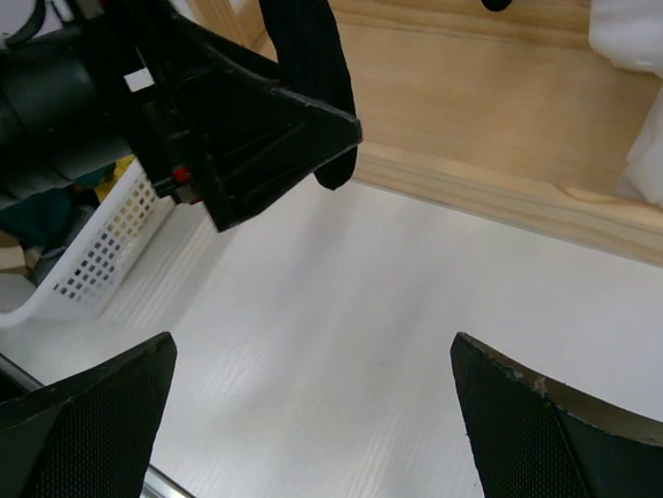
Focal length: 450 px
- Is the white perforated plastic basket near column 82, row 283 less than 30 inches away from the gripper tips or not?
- Yes.
